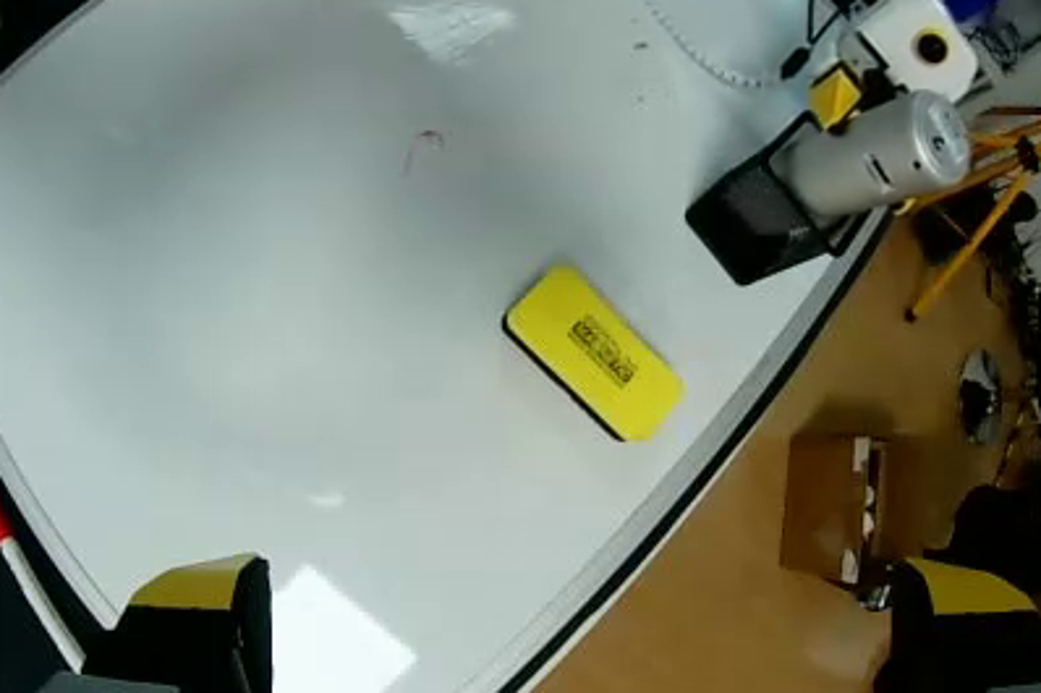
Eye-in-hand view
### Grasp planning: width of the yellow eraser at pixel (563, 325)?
2.1 inches.

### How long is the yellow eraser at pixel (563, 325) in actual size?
4.2 inches.

